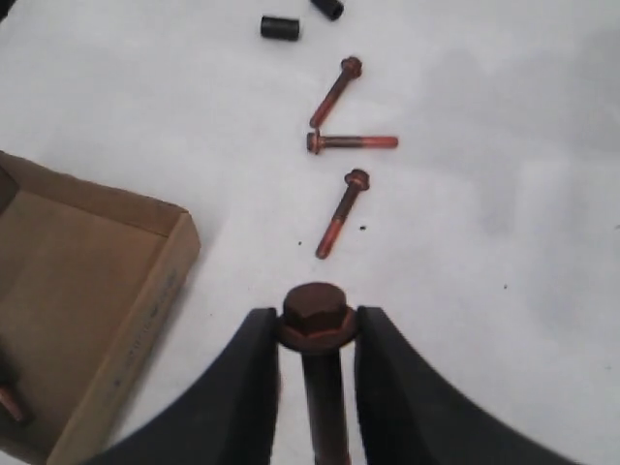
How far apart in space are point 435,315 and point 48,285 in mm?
280

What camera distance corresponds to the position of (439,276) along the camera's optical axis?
0.38 m

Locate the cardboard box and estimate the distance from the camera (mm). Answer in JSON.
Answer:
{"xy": [145, 310], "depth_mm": 302}

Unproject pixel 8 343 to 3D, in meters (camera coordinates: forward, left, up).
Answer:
(0.320, 0.200, -0.087)

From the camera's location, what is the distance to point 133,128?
0.42 metres

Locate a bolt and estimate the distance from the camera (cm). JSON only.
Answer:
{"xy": [317, 312], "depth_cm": 11.3}

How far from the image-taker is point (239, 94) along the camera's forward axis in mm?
452

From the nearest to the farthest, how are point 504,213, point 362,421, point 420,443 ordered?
point 420,443, point 362,421, point 504,213

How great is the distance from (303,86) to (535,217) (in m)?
0.24

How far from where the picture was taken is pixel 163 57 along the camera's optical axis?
46.6cm

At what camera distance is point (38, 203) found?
1.219 feet

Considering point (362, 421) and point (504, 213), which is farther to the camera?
point (504, 213)

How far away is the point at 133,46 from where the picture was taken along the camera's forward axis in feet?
1.54

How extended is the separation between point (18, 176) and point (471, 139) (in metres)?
0.38

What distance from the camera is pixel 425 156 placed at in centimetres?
43.3

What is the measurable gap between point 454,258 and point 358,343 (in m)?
0.30

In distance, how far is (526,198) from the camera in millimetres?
420

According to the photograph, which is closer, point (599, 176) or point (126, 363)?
point (126, 363)

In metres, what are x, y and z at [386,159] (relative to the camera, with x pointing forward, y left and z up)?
(0.428, -0.068, 0.047)
